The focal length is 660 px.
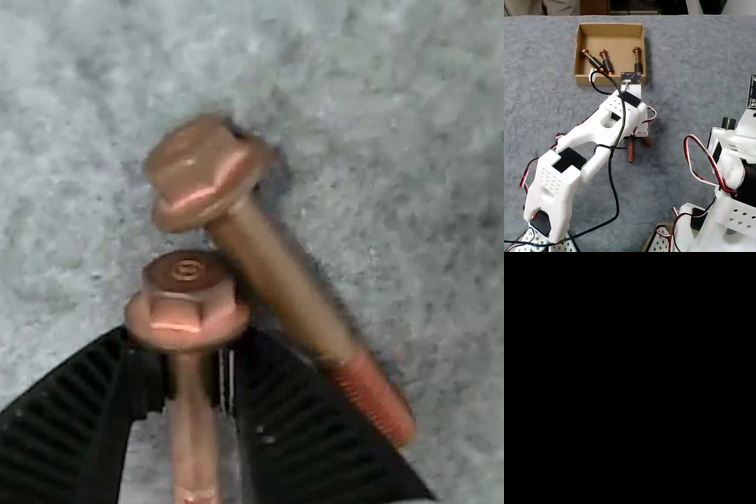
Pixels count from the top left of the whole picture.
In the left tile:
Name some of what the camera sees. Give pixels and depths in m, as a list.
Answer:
- held bolt (188,303): 0.107 m

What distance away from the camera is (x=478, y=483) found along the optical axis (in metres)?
0.15

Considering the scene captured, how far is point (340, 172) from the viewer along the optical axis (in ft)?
0.38

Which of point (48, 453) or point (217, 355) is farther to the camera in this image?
point (217, 355)

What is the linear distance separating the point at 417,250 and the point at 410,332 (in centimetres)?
1.7

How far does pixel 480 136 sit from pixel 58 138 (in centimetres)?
7.3

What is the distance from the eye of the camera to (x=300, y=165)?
0.379 feet

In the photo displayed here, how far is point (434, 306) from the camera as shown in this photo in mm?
130

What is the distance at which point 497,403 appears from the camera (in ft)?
0.46

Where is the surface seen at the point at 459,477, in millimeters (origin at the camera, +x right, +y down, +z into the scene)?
(44, 48, 147)

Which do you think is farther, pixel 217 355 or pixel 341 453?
pixel 217 355

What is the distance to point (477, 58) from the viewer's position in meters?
0.11

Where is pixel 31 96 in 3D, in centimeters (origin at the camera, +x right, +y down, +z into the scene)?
(-3.6, -2.6, 10.5)

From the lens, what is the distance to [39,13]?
10.0cm

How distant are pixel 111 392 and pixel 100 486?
0.053 ft

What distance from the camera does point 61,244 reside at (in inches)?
4.56

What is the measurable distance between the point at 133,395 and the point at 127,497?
3.6 centimetres
